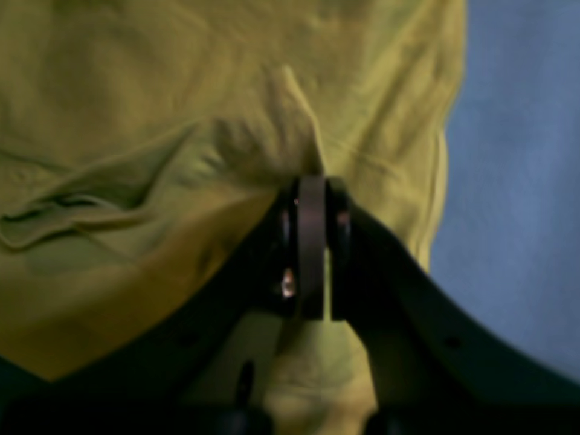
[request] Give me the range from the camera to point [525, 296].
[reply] About 15.6 centimetres from the camera.
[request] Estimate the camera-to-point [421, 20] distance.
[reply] About 16.1 centimetres from the camera.
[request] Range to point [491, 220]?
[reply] It's roughly 16.0 centimetres from the lens.
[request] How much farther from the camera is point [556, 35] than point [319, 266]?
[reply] Point [556, 35] sits 6.6 centimetres further back.
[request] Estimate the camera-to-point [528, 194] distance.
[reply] Looks like 15.9 centimetres.
